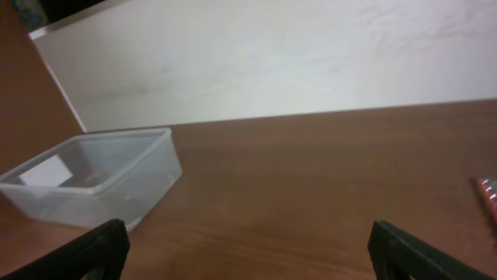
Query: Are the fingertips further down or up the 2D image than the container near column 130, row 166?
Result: down
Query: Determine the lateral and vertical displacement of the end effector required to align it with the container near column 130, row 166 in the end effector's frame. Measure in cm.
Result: left by 18.1 centimetres, then down by 12.7 centimetres
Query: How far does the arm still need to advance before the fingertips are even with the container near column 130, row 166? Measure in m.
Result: 0.262 metres
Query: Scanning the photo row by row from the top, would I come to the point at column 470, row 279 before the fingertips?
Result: no
